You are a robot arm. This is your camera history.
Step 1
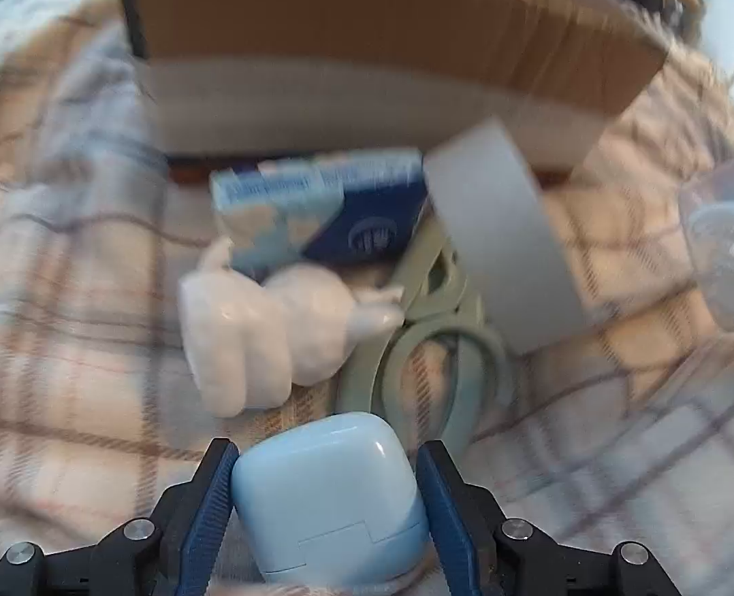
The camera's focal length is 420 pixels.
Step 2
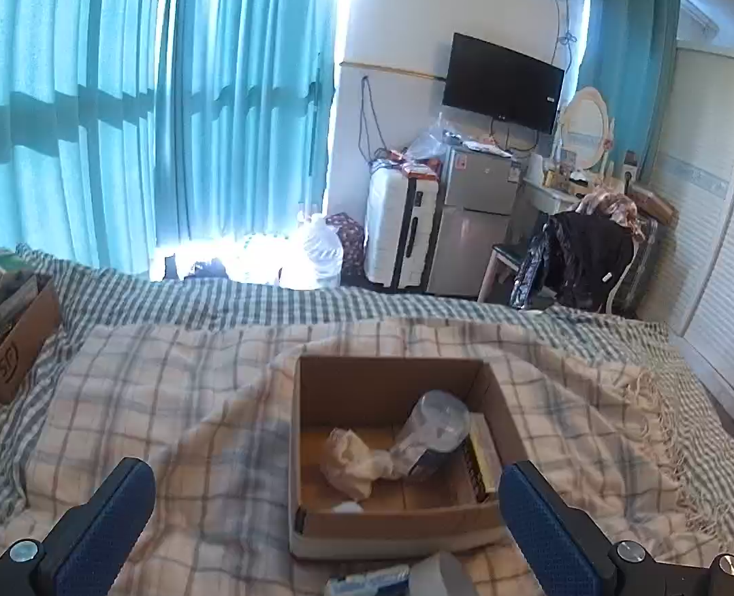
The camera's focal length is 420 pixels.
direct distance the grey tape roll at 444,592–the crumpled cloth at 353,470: 0.162 m
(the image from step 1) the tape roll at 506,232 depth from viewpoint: 0.113 m
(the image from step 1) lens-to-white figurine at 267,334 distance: 0.122 m
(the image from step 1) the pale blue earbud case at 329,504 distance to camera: 0.093 m
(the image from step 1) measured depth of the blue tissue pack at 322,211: 0.134 m
